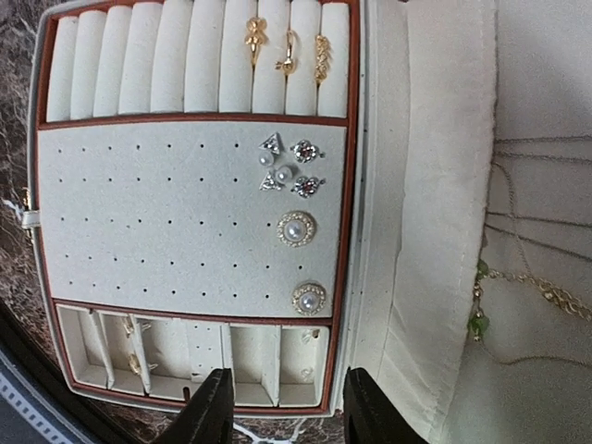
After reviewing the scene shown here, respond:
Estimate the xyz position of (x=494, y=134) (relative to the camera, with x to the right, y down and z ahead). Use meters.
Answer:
(0.071, -0.030, 0.090)

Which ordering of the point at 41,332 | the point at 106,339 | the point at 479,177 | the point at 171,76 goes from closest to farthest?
the point at 479,177 → the point at 171,76 → the point at 106,339 → the point at 41,332

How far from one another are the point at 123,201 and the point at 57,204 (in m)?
0.04

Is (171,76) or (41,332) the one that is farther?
(41,332)

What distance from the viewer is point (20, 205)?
18.4cm

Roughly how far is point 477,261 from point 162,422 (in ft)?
0.89

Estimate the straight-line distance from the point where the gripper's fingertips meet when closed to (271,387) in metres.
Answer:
0.08

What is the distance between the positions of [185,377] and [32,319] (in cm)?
16.4

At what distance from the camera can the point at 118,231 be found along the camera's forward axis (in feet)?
0.43

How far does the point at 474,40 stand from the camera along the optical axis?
9.0 centimetres

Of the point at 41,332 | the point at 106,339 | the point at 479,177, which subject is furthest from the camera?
the point at 41,332

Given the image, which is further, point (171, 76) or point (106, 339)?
point (106, 339)

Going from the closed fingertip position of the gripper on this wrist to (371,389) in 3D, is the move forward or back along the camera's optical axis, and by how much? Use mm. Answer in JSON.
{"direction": "back", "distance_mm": 17}

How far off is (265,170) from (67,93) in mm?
105

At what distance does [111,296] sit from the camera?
136mm

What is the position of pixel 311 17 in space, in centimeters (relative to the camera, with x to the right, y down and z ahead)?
(1.0, -9.0, 11.9)

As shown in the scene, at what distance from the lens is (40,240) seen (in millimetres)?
128

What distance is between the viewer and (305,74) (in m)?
0.12

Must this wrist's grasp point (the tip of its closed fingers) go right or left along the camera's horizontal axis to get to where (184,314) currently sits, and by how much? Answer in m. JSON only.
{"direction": "left", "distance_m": 0.049}

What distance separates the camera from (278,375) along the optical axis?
0.17 metres

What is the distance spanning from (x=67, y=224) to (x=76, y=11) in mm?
107

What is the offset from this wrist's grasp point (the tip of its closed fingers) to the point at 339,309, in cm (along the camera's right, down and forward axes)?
(2.4, -1.1, 5.1)

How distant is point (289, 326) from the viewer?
0.15 meters

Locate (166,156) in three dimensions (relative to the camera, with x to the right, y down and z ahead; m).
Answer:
(-0.051, -0.028, 0.126)

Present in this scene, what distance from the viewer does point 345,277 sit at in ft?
0.47

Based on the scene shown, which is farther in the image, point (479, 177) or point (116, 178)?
point (116, 178)

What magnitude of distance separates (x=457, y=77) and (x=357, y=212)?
7.1 cm
